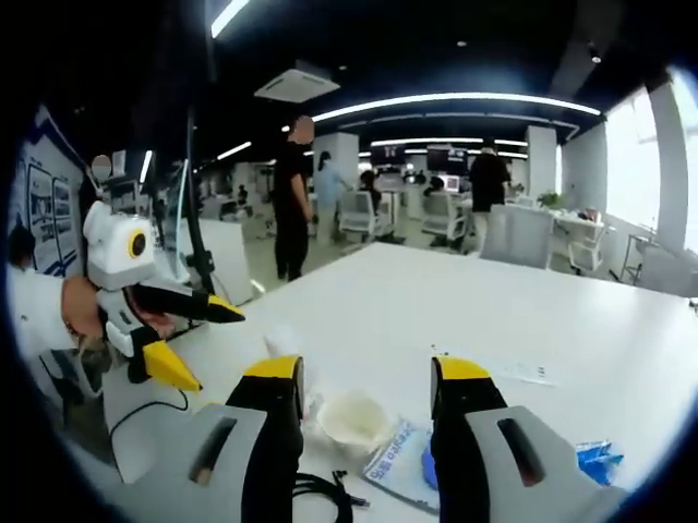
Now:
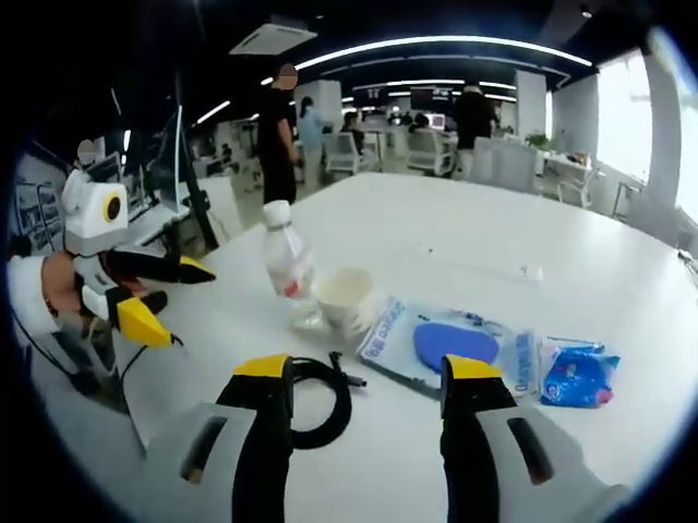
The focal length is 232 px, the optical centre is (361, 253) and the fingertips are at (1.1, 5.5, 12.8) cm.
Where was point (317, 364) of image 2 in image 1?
[320, 481]
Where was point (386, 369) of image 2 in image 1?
[391, 491]
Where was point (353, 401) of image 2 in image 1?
[355, 516]
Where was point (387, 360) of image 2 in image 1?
[393, 481]
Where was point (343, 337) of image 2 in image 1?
[348, 459]
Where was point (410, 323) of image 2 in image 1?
[419, 444]
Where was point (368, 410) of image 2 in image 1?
out of view
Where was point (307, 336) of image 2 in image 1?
[312, 445]
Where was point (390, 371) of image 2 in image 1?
[395, 492]
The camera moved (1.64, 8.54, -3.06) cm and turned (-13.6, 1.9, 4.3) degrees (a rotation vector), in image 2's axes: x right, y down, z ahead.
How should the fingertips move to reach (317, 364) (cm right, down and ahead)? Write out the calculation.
Match in image 1: (320, 481)
Lens distortion: too large to triangulate
Estimated depth ~ 24.5 cm
Right of the camera ~ -5.1 cm
Down from the camera ~ 12.9 cm
Offset = (right, down, depth) - fingertips = (-5.1, 12.9, 24.5) - (1.1, 5.5, 12.8) = (-6.2, 7.4, 11.7) cm
Is that point where the fingertips would close? no
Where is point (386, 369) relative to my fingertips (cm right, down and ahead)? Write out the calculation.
Match in image 1: (391, 491)
Lens distortion: too large to triangulate
Estimated depth ~ 24.5 cm
Right of the camera ~ 2.9 cm
Down from the camera ~ 13.6 cm
Offset = (right, down, depth) - fingertips = (2.9, 13.6, 24.5) - (1.1, 5.5, 12.8) = (1.8, 8.1, 11.7) cm
Is that point where the fingertips would close? no
